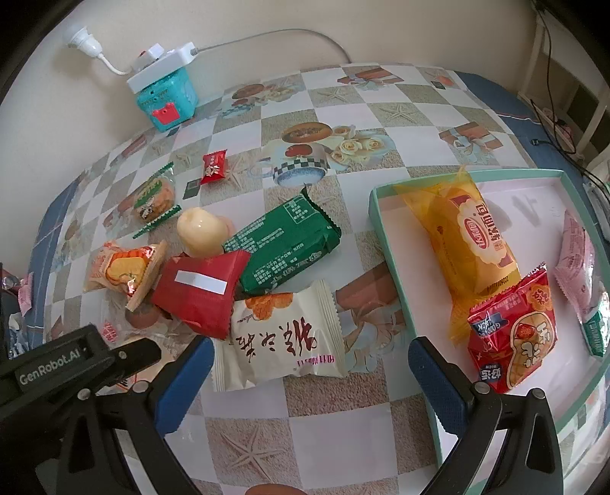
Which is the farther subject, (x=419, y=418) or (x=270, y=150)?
(x=270, y=150)

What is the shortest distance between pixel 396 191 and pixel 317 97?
20.6 centimetres

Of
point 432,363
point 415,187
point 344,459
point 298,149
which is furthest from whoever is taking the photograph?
point 298,149

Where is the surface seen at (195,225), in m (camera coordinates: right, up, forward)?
(-0.083, 0.032, 0.155)

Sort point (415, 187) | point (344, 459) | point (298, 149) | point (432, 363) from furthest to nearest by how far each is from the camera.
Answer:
point (298, 149) → point (415, 187) → point (344, 459) → point (432, 363)

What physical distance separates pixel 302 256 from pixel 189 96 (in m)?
0.343

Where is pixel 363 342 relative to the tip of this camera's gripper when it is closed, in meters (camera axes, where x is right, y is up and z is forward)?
(0.034, -0.012, 0.016)

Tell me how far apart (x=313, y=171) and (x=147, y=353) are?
0.644 feet

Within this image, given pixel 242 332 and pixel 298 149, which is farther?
pixel 298 149

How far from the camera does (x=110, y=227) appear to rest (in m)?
0.223

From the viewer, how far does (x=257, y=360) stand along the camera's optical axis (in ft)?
0.429

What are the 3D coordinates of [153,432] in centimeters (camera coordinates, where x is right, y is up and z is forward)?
(-4.4, -4.7, 4.3)

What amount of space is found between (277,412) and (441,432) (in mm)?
115

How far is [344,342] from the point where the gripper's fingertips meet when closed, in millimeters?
30

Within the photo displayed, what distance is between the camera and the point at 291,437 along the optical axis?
0.416 feet

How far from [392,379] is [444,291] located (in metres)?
0.070

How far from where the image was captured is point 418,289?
14.9 centimetres

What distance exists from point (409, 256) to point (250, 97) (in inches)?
12.60

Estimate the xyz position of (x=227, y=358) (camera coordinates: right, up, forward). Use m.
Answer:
(-0.053, -0.059, 0.139)

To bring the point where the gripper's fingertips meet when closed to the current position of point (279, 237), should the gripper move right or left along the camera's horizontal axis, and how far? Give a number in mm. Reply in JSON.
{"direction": "left", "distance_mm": 20}

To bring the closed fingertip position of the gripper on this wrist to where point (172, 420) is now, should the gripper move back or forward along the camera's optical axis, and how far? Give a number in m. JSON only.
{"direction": "back", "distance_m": 0.070}

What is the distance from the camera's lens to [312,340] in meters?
0.130

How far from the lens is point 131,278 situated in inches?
5.92

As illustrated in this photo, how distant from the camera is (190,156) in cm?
24.0

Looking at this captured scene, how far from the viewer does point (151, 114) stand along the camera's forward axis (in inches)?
9.58

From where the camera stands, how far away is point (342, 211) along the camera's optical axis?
181 mm

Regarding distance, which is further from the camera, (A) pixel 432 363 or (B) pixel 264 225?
(B) pixel 264 225
